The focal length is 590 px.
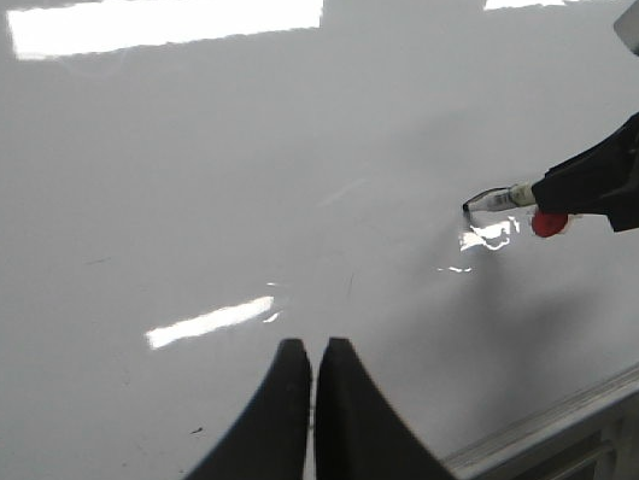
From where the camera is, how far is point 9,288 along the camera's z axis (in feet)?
1.04

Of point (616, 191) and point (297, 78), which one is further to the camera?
point (297, 78)

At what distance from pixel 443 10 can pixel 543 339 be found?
0.27 meters

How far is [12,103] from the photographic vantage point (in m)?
0.33

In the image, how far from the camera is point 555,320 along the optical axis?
0.47 meters

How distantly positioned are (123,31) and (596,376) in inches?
16.74

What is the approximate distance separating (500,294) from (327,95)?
197mm

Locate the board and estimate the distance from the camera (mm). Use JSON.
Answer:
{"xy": [168, 187], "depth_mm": 362}

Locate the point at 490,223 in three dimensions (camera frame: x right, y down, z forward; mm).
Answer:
(132, -13, 463)

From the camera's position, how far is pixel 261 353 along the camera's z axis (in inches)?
14.44

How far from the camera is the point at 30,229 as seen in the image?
1.070 ft

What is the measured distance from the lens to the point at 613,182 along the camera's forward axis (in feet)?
1.09

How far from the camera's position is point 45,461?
30.8 centimetres

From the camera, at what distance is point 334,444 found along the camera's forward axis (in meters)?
0.09

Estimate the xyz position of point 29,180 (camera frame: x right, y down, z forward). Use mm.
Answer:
(-161, -33, 330)

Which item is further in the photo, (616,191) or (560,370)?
(560,370)

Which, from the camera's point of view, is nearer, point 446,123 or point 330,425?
point 330,425

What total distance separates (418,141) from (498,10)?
16.1 cm
